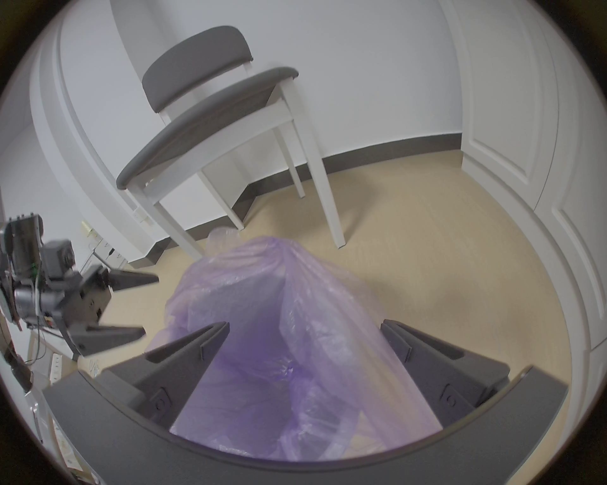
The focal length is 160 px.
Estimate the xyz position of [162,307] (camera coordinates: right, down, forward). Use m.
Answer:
(-0.660, 0.306, 0.586)

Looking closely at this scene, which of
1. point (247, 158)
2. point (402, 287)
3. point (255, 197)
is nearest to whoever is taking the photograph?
point (402, 287)

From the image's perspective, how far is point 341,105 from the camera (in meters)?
0.574

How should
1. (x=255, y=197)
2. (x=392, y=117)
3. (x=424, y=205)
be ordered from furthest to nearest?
(x=255, y=197) → (x=392, y=117) → (x=424, y=205)

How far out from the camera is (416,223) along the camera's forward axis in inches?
16.79

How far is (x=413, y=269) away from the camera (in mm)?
345

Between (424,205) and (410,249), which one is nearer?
(410,249)

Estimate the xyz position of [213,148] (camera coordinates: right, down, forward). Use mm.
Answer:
(-152, -159, 233)

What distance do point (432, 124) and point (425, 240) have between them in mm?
654

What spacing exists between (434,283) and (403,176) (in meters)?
0.487

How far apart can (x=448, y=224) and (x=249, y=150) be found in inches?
35.17

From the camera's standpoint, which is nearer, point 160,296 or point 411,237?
point 411,237

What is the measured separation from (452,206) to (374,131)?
487 millimetres

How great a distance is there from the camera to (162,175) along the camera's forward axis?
0.736ft

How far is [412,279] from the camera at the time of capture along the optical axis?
33.2 centimetres

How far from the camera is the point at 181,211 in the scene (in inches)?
28.10

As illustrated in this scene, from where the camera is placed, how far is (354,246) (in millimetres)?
456

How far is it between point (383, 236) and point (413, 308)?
21.8 cm

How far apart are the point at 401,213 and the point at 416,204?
72 millimetres

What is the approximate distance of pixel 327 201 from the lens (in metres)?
0.365

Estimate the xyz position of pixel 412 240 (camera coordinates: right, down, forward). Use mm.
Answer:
(298, -5, 397)

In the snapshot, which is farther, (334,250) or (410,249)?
(334,250)

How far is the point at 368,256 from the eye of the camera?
0.418m
